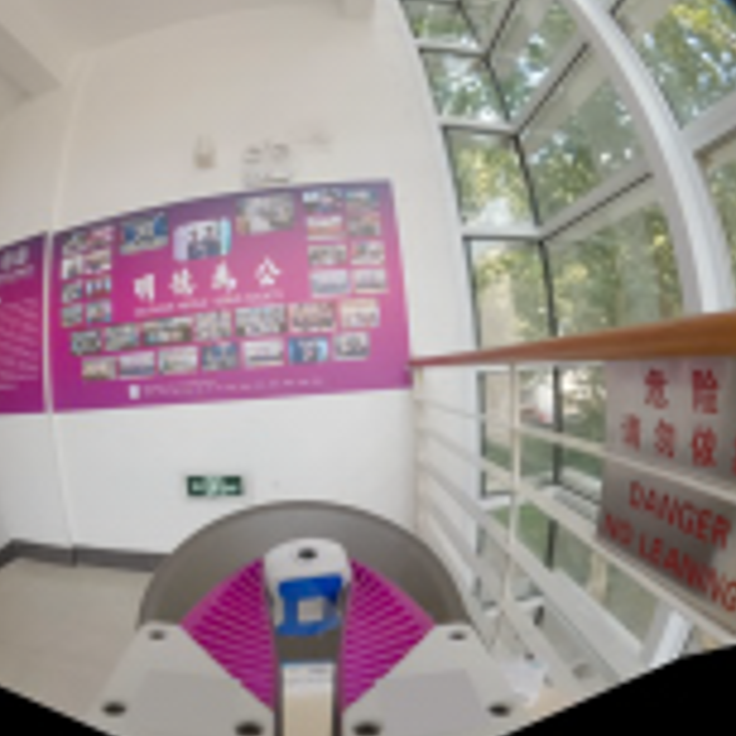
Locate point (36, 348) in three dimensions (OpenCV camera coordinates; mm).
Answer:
(-2106, -168, 2086)

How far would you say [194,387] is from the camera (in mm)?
2227

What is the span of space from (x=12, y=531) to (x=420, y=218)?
3.542 m

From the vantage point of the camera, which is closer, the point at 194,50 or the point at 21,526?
the point at 21,526

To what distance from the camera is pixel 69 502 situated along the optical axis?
2.133 meters

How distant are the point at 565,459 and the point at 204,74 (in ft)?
11.817

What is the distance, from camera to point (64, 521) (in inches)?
83.16

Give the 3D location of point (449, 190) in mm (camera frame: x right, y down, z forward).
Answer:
(520, -1076, 2366)

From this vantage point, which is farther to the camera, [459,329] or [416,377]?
[459,329]

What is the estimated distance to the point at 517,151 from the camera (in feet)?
8.199

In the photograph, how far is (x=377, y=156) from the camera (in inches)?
92.18

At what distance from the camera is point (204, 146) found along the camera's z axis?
7.245 ft

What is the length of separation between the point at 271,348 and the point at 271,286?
350mm

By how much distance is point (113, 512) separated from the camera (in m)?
2.168

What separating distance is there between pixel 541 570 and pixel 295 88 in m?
2.845

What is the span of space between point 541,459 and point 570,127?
2115mm

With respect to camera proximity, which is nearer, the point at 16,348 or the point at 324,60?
the point at 16,348

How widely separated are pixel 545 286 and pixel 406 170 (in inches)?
44.51

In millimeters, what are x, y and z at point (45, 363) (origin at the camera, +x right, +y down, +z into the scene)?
(-2029, -69, 2108)

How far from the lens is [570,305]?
2356 mm

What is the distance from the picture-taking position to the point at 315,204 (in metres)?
2.293
